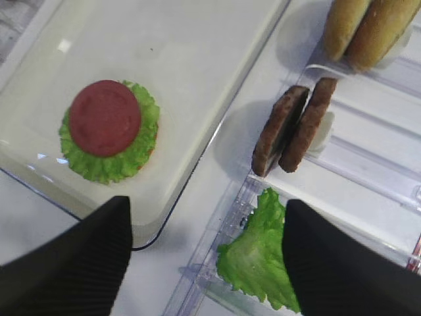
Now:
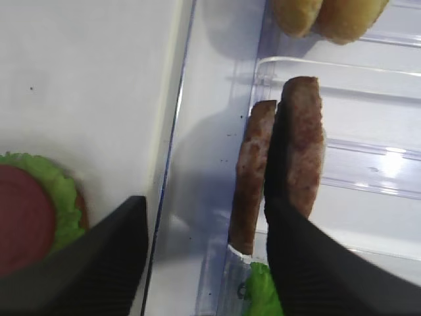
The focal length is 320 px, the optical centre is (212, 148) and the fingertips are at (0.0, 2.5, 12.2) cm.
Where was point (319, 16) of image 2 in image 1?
[349, 46]
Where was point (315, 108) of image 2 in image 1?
[330, 89]
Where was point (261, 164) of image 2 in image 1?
[289, 106]
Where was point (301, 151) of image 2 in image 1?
[314, 106]
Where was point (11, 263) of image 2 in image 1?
[100, 147]
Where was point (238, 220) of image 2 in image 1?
[263, 136]
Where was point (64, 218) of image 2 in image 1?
[144, 131]
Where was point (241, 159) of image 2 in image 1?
[278, 101]
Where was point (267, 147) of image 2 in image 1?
[294, 100]
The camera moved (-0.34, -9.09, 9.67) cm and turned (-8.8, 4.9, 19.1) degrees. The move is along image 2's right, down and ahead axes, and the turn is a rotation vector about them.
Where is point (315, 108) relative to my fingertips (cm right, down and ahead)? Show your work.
Match in image 1: (330, 89)
Lens distortion: small
Corrected for the turn = (330, 89) rotated by (8.8, -4.9, -19.1) degrees = (271, 7)
Shift in y = 7 − 108 = -101 px
Pixels from centre = 7 − 148 = -141 px
Depth = (focal length × move down − pixels from centre × move ahead) / shift = (320 × (-9.09) − (-141) × 9.67) / (-101) = (-2908.8 − (-1363.47)) / (-101) = -1545.33 / (-101) = 15.3 cm
Right of the camera = (x − centre x) × depth / focal length = (315 − 212) × 15.3 / 320 = 4.9 cm
Down from the camera = (y − centre y) × depth / focal length = (108 − 148) × 15.3 / 320 = -1.9 cm
From the fingertips = (right, down, depth) − fingertips = (4.9, -1.9, 15.3) − (0.0, 2.5, 12.2) = (4.9, -4.4, 3.1) cm
Between the fingers? no
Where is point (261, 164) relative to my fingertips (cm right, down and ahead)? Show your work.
Match in image 1: (289, 106)
Lens distortion: small
Corrected for the turn = (289, 106) rotated by (8.8, -4.9, -19.1) degrees = (237, 37)
Shift in y = 37 − 164 = -127 px
Pixels from centre = 37 − 148 = -111 px
Depth = (focal length × move down − pixels from centre × move ahead) / shift = (320 × (-9.09) − (-111) × 9.67) / (-127) = (-2908.8 − (-1073.37)) / (-127) = -1835.43 / (-127) = 14.5 cm
Right of the camera = (x − centre x) × depth / focal length = (261 − 212) × 14.5 / 320 = 2.2 cm
Down from the camera = (y − centre y) × depth / focal length = (164 − 148) × 14.5 / 320 = 0.7 cm
From the fingertips = (right, down, depth) − fingertips = (2.2, 0.7, 14.5) − (0.0, 2.5, 12.2) = (2.2, -1.8, 2.3) cm
Between the fingers? no
